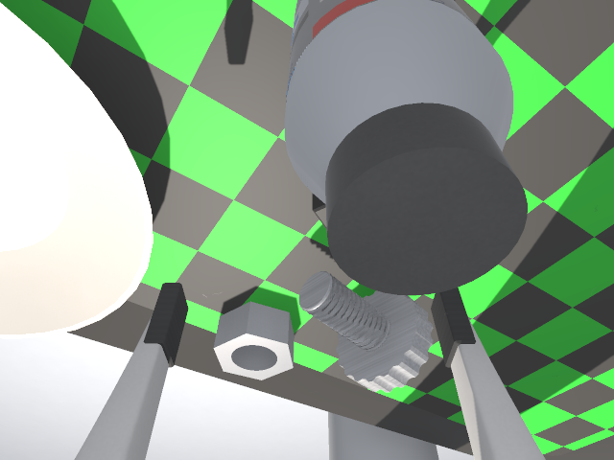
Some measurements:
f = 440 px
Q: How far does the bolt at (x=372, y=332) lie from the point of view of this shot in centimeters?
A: 19.9
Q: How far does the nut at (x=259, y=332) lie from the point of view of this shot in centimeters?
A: 22.3
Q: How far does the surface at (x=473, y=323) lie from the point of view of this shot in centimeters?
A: 24.6
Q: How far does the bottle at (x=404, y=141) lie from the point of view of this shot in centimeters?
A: 6.1
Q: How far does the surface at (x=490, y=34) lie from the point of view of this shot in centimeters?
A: 14.4
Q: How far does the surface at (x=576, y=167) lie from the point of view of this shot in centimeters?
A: 17.8
